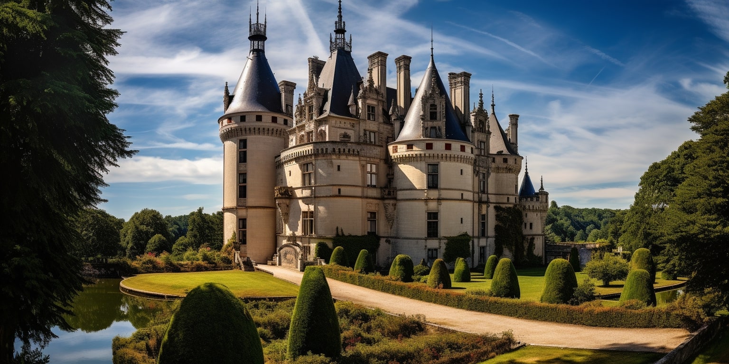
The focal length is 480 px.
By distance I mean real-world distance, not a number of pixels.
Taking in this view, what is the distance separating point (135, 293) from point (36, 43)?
917 inches

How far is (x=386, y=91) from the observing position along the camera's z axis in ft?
159

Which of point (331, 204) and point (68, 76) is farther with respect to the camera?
point (331, 204)

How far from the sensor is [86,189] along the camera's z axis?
48.1ft

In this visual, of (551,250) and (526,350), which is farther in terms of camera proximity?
(551,250)

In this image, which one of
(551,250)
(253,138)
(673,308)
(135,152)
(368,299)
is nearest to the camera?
(135,152)

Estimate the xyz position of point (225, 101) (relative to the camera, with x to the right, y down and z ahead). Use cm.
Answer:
(-1512, -881, 5206)

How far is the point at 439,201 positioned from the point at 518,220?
13.4m

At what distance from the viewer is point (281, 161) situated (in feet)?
160

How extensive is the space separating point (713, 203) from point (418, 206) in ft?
76.2

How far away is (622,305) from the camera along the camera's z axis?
22.2 meters

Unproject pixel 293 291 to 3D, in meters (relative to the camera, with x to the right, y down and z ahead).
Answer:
(-4.60, 7.08, 30.81)

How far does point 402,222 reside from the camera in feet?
141

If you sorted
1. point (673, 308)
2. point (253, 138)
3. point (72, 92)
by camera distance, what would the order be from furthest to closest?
point (253, 138), point (673, 308), point (72, 92)

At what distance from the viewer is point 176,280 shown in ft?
118

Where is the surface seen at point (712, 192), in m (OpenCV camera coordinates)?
(16.19, 0.47, 22.23)

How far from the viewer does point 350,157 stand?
42844 mm

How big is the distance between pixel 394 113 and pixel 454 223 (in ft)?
38.6

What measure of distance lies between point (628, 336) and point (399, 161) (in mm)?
26361

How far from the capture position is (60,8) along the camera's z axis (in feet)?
45.0

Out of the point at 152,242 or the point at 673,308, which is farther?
the point at 152,242

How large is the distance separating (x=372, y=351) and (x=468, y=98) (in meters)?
34.3

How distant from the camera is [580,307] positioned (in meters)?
21.9
